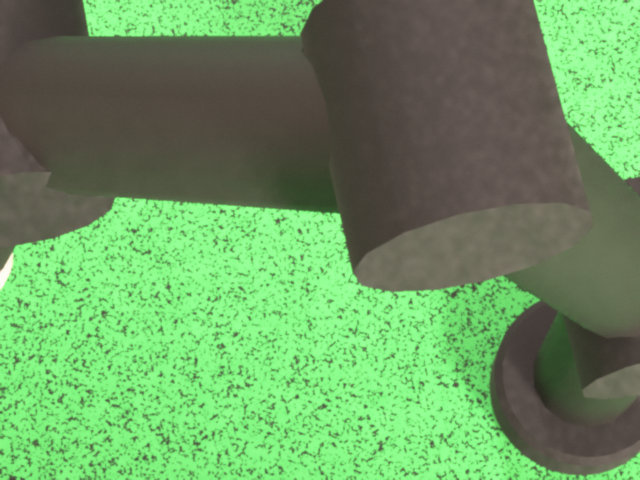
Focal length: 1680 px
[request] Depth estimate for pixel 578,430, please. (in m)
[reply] 0.883 meters
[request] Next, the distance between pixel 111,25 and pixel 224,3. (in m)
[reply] 0.068 meters
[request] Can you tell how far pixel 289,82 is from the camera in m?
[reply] 0.513 meters
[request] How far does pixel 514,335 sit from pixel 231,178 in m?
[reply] 0.396 meters
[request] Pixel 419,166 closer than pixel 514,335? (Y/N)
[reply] Y
